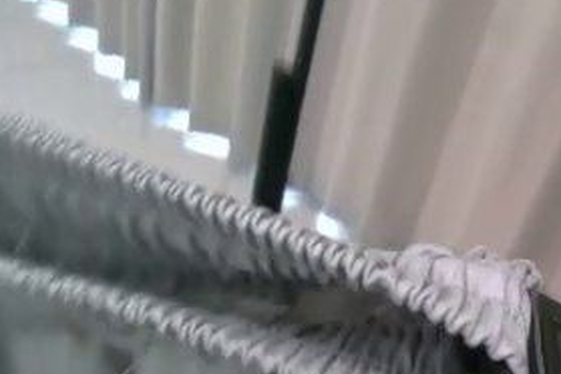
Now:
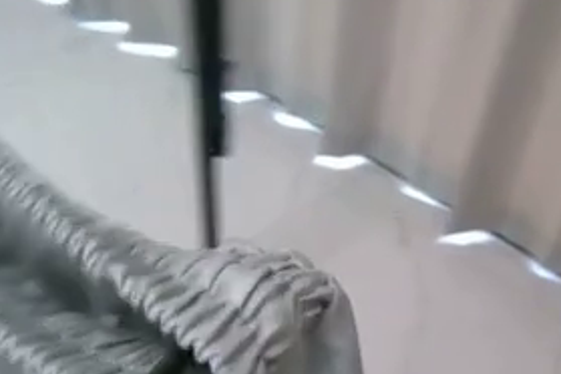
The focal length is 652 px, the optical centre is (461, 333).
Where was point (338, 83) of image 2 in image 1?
[380, 197]
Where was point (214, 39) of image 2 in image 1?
[281, 151]
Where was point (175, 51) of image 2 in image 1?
[230, 149]
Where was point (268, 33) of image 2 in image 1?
[322, 142]
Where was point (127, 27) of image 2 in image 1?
[188, 115]
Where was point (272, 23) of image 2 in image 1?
[328, 134]
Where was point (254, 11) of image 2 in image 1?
[313, 121]
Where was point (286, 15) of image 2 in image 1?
[342, 129]
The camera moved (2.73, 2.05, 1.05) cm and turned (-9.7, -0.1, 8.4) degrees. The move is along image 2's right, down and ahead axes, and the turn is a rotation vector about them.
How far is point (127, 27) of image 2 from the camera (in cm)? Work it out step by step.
In image 1: (188, 115)
Lens distortion: small
With the camera's turn undone = (188, 115) rotated by (9.7, 0.1, -8.4) degrees = (131, 31)
Shift in x = 131 − 127 = 4 px, too small to triangulate
Depth ≈ 185.5 cm
